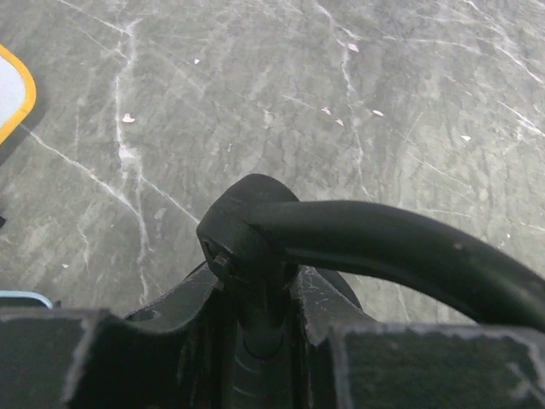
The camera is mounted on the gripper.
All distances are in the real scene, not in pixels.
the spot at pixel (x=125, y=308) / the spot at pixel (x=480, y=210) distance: 9.0 inches.
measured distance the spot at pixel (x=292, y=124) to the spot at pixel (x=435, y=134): 4.2 inches.
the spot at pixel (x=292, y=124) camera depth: 10.8 inches.
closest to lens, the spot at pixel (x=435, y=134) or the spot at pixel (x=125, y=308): The spot at pixel (x=125, y=308).
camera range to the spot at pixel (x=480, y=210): 9.4 inches.
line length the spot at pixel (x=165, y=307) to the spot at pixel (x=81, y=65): 11.4 inches.
